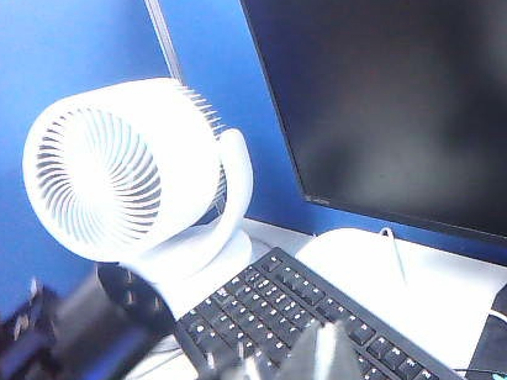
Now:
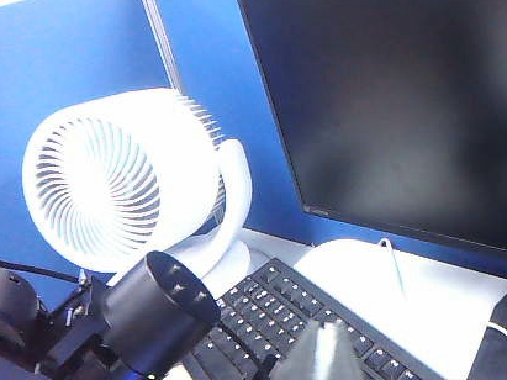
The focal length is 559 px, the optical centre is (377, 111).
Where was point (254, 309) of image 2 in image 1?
[256, 298]
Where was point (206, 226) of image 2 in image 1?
[207, 216]
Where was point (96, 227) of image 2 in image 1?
[98, 217]
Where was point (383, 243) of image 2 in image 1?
[384, 232]
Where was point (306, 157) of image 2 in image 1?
[307, 147]
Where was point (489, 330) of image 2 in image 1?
[490, 318]
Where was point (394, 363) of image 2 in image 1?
[396, 351]
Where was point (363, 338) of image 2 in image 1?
[365, 326]
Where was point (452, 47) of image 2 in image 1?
[453, 35]
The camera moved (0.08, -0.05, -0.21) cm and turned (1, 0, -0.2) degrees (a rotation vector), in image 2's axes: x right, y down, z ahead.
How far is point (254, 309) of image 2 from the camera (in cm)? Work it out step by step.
In image 1: (256, 298)
Lens distortion: small
Corrected for the turn = (256, 298) rotated by (-1, 0, 0.2) degrees = (255, 308)
Parallax in x = 255 - 254 = 1 px, too small to triangulate
Estimated depth ~ 61.1 cm
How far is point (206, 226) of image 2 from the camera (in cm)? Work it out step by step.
In image 1: (207, 216)
Lens distortion: small
Corrected for the turn = (207, 216) rotated by (-1, 0, 0.2) degrees = (206, 226)
Parallax in x = 206 - 206 = 0 px, too small to triangulate
Estimated depth ~ 72.2 cm
